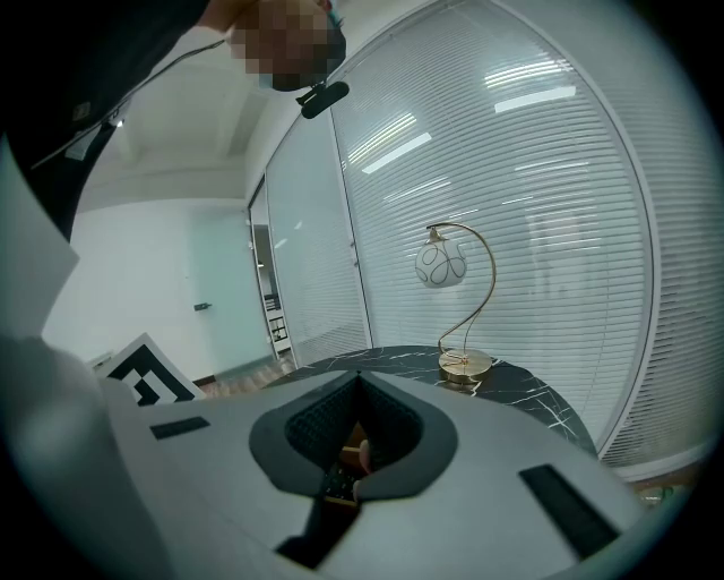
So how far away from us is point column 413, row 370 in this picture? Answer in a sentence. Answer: Looking through the camera, point column 413, row 370 is about 47 cm away.
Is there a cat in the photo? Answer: No, there is no cat in view.
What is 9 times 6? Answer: 9 times 6 is 54.
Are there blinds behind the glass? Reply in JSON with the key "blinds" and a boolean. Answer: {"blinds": true}
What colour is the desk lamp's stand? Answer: Gold
